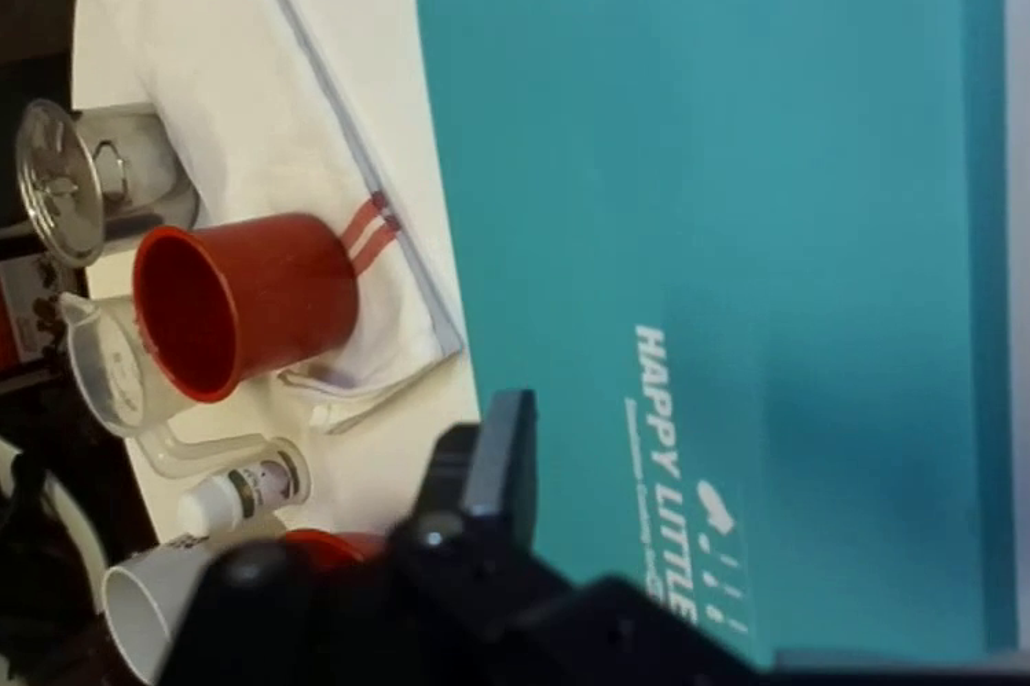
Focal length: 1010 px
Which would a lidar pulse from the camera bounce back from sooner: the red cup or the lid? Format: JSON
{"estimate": "the lid"}
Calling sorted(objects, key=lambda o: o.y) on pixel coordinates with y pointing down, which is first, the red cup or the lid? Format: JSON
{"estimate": "the lid"}
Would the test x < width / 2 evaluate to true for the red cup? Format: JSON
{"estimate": "yes"}
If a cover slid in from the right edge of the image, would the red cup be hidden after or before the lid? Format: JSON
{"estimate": "after"}
